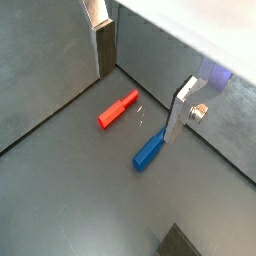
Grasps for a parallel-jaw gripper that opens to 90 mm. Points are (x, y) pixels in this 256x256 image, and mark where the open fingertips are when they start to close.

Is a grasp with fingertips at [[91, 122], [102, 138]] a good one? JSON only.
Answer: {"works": false, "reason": "slips"}

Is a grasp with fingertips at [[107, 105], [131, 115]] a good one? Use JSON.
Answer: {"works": true}

